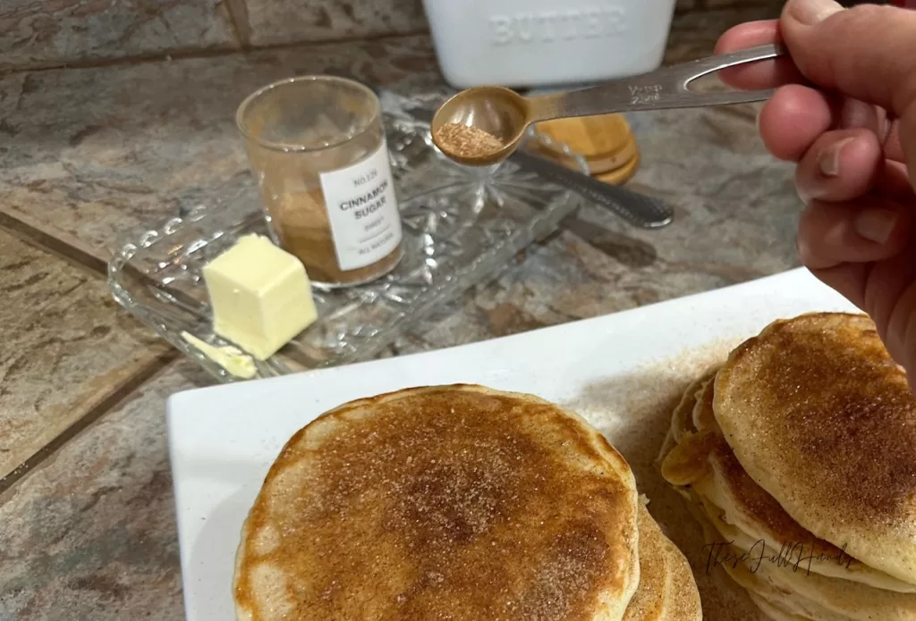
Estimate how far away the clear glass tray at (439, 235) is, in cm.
39.5
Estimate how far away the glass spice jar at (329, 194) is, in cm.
37.2
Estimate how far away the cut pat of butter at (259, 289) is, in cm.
34.4
